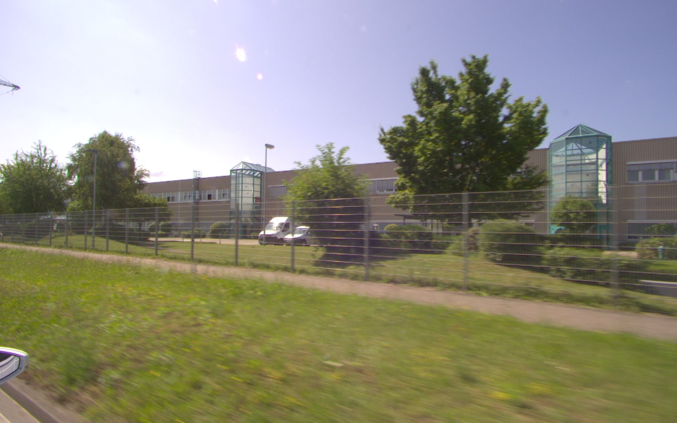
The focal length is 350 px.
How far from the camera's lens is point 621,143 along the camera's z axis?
1361 inches

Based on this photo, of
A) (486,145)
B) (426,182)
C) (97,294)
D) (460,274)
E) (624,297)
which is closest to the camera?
(624,297)

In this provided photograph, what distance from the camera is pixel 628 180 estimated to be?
3856 cm

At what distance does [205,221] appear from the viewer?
41.9ft

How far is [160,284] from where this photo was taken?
8021 millimetres

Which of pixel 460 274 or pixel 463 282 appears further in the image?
pixel 460 274

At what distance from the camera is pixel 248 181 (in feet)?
201

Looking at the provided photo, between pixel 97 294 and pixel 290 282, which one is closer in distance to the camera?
pixel 97 294

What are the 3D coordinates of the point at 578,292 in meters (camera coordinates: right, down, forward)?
(4.31, 1.40, 6.29)

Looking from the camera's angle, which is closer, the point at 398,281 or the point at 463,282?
the point at 463,282

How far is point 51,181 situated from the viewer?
106 ft

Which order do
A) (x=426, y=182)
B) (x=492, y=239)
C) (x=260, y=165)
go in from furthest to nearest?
1. (x=260, y=165)
2. (x=426, y=182)
3. (x=492, y=239)

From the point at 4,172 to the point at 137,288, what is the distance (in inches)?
1314

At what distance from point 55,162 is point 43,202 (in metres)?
4.23

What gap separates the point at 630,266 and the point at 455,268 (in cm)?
373

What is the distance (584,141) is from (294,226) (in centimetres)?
4060

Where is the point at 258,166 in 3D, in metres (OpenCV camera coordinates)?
(-13.31, -7.18, 58.76)

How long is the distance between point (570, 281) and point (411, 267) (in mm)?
3701

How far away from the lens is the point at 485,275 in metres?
8.26

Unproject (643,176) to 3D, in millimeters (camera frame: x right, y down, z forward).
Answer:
(29248, -3238, 33652)

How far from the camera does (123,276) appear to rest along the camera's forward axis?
919 centimetres

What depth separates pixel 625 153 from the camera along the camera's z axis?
3436cm

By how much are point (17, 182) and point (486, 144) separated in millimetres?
36418
